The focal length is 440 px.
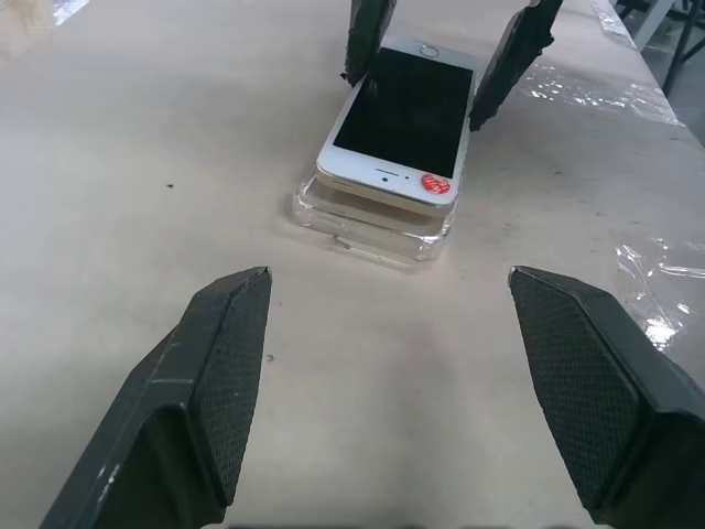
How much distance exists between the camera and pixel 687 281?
6.22 inches

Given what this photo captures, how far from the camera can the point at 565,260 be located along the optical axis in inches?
6.17

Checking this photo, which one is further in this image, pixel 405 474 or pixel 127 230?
pixel 127 230

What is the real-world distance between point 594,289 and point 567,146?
15.3 centimetres

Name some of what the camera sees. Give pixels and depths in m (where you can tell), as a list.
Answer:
- clear plastic phone case [370,230]
- white smartphone [399,122]: 0.176 m

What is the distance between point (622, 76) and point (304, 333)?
266mm

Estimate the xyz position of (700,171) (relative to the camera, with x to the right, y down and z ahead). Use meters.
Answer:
(0.169, -0.046, 0.208)

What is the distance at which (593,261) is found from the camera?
6.23 inches

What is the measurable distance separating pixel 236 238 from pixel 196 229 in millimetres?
13

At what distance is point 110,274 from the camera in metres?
0.124

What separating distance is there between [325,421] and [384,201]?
7.9 centimetres

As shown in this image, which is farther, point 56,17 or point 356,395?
point 56,17

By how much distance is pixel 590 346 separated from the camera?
0.068 metres

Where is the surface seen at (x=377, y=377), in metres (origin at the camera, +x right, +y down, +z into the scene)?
(0.007, 0.030, 0.117)

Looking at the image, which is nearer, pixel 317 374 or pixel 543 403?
pixel 543 403

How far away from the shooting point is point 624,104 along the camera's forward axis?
0.790ft

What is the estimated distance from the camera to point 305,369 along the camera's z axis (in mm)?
116

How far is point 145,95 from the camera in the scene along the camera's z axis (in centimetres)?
18.3
